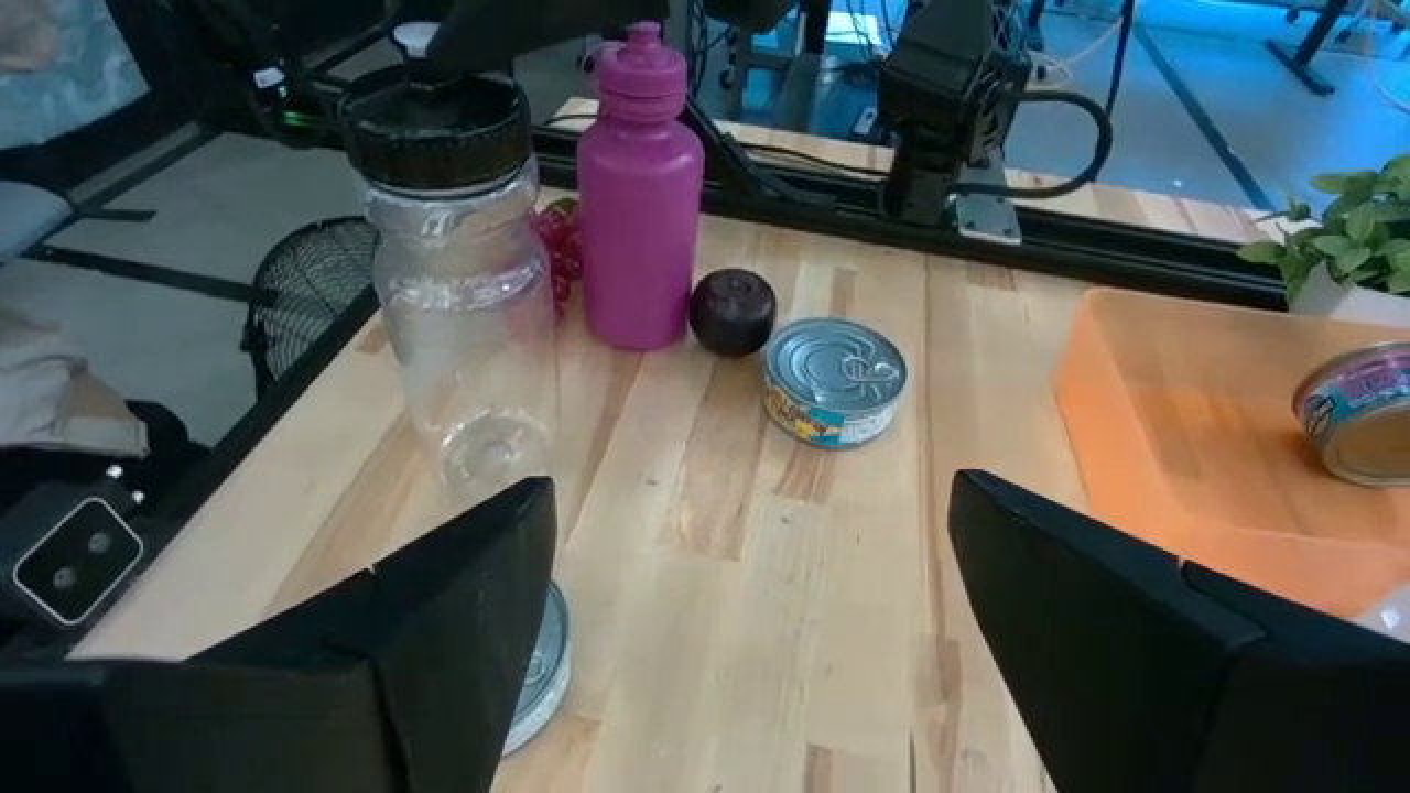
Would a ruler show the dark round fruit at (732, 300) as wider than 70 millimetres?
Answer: no
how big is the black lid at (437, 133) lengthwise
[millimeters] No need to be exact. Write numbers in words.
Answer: sixty-three millimetres
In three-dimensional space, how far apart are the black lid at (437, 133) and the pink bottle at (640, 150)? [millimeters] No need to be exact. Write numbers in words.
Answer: one hundred sixty-three millimetres
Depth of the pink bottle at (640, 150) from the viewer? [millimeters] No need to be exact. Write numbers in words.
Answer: three hundred eighty-seven millimetres
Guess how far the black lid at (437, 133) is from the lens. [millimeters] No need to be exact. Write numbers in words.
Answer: two hundred forty-one millimetres
